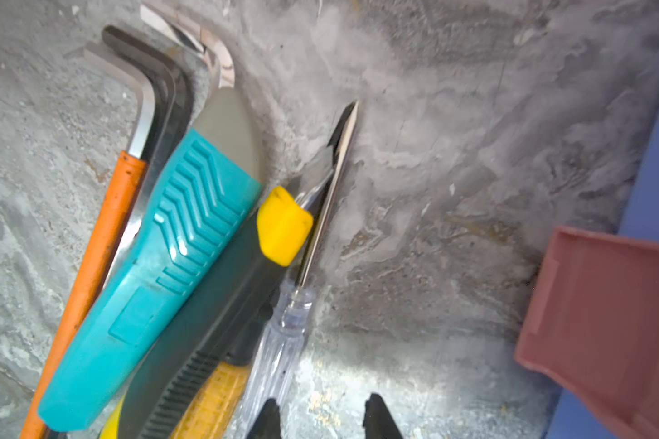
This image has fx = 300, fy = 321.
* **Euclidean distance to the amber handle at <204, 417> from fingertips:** 0.05 meters
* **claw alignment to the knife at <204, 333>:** 0.04 meters to the left; 0.01 meters up
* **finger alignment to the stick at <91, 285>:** 0.10 meters to the left; 0.01 meters up
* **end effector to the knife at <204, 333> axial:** 0.02 meters
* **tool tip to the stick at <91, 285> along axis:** 0.05 meters
